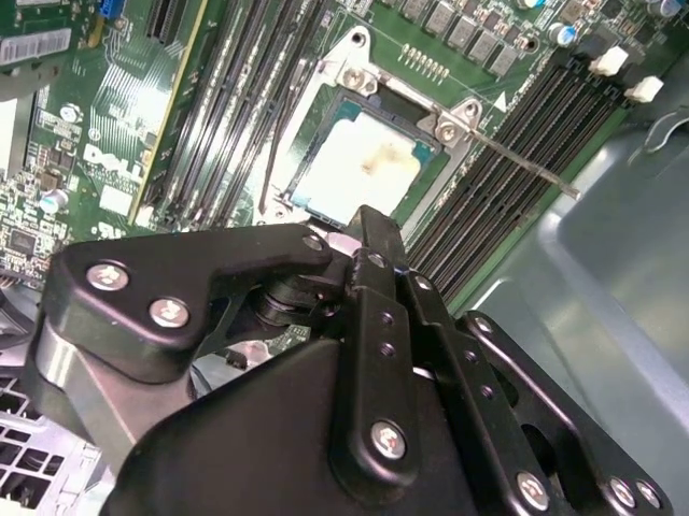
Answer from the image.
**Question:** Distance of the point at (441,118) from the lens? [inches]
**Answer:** 7.1

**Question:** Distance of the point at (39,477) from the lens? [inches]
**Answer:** 8.7

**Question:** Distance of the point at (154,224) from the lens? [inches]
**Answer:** 7.5

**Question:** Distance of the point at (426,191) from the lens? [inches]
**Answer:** 8.0

